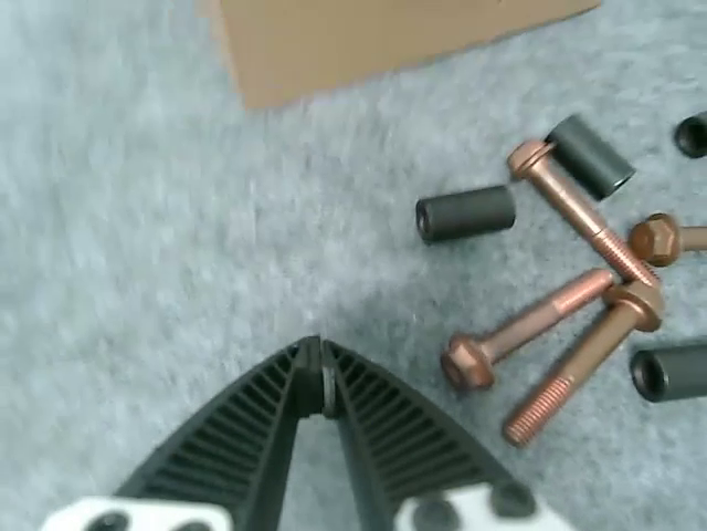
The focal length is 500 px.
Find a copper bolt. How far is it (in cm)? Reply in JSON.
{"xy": [636, 303], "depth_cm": 17.8}
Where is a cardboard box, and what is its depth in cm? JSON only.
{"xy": [288, 49], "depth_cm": 19.1}
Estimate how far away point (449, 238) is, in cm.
19.1
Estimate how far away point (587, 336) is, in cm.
17.9
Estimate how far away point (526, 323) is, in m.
0.179
